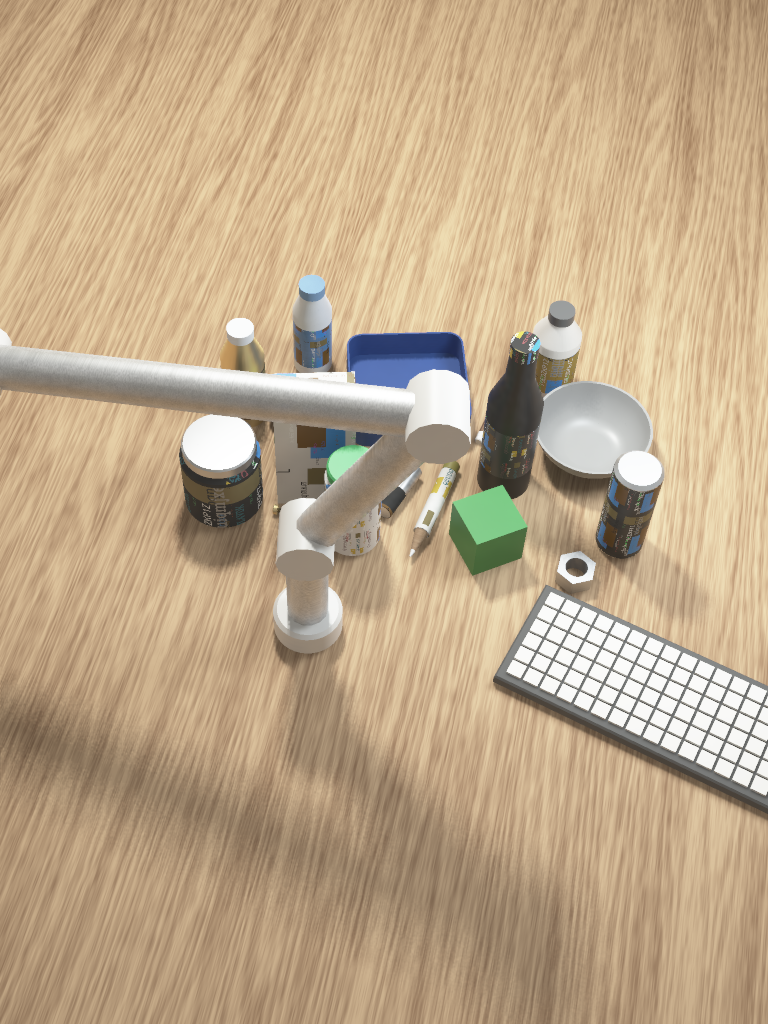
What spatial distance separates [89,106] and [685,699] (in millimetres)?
1175

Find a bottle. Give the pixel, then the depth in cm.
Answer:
(512, 421), 149.6 cm

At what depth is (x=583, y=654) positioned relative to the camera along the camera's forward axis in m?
1.48

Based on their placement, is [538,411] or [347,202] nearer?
[538,411]

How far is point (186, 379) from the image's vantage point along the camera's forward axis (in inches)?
49.54

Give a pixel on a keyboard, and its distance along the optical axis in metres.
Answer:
[643, 693], 1.451 metres

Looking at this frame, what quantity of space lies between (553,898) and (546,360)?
2.029 feet

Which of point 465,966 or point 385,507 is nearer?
point 465,966

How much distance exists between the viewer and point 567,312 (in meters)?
1.61

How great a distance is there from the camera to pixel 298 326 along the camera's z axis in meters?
1.65

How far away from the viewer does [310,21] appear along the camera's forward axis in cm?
211.3

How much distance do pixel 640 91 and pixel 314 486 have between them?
2.842 feet

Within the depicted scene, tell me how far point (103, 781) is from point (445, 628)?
38.6 cm

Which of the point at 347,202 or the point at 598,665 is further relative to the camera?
the point at 347,202

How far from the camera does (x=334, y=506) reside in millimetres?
1304

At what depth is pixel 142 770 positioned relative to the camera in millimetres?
1403

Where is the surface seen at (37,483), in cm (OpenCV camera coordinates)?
(-39.1, -3.2, 160.3)

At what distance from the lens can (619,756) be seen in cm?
142.8

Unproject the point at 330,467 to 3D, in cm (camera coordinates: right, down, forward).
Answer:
(-5.5, -4.6, 146.6)
